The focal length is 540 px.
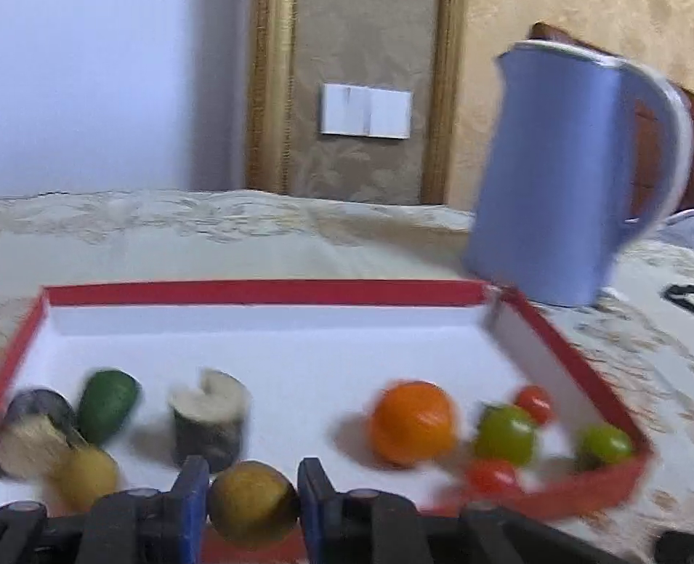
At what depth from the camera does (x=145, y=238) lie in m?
0.48

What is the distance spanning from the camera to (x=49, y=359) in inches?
10.92

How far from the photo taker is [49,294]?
296 millimetres

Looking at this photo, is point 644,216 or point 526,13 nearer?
point 644,216

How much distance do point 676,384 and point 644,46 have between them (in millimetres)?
1295

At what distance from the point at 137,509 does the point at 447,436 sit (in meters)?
0.18

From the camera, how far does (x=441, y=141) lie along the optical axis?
101.0 cm

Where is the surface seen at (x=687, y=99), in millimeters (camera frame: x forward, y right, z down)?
(1300, 1016, -550)

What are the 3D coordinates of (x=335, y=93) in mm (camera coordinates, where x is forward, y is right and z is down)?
(892, -12, -323)

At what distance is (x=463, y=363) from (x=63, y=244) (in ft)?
1.18

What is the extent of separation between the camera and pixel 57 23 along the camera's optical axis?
0.73m

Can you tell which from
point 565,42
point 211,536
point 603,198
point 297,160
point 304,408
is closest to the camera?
point 211,536

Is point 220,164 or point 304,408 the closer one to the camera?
point 304,408

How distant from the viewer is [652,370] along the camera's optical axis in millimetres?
374

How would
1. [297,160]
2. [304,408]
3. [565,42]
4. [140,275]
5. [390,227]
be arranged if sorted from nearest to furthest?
[304,408], [140,275], [390,227], [297,160], [565,42]

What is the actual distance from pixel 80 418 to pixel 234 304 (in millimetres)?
135

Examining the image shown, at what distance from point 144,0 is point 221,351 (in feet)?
2.46

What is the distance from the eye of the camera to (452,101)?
0.99 m

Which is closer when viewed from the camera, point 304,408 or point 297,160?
point 304,408

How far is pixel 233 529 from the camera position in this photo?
0.412 feet

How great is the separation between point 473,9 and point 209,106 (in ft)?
1.88

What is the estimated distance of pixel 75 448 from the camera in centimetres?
19.6

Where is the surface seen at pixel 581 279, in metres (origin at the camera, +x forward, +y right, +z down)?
(0.465, 0.216, -0.007)
